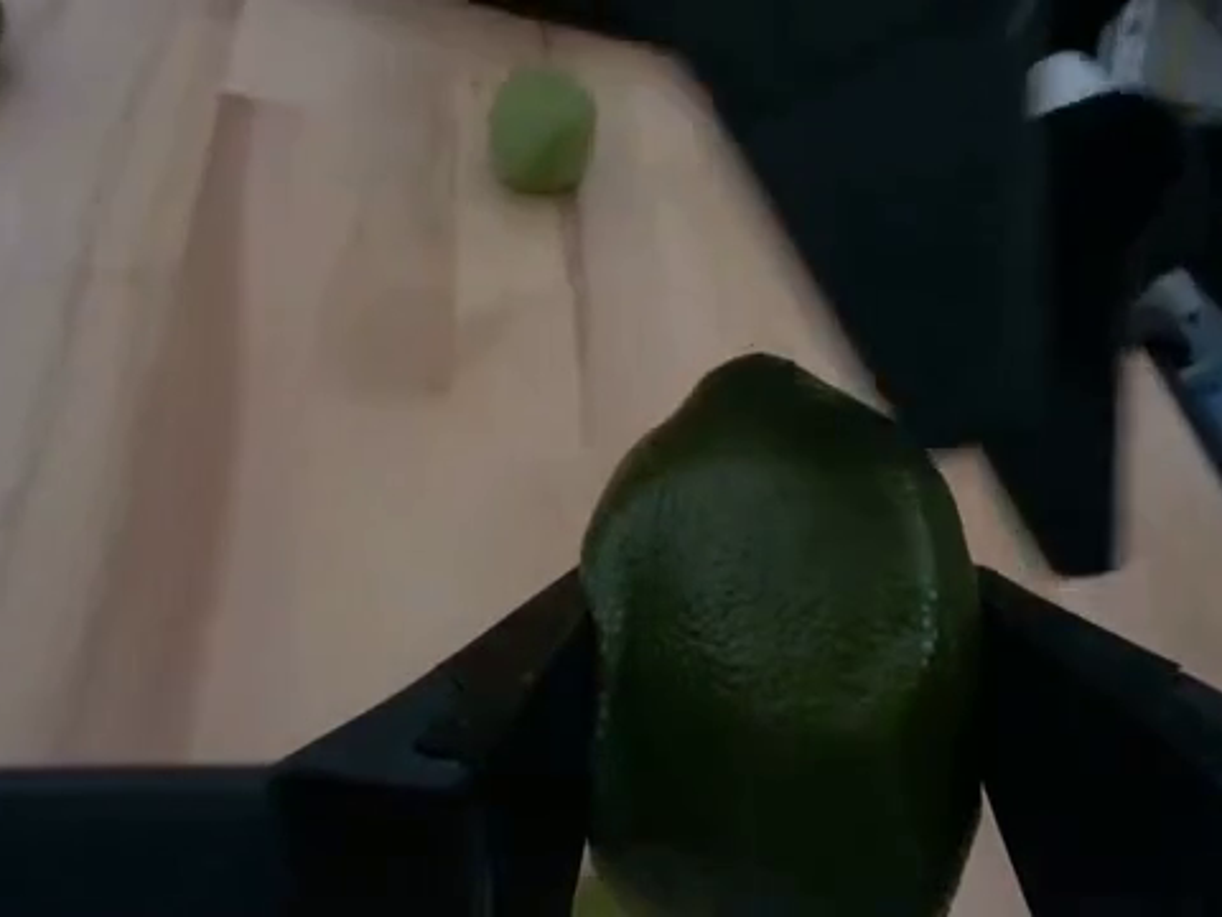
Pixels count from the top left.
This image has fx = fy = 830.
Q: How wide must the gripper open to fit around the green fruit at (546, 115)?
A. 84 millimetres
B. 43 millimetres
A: B
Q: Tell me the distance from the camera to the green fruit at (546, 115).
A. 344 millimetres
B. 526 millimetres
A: A
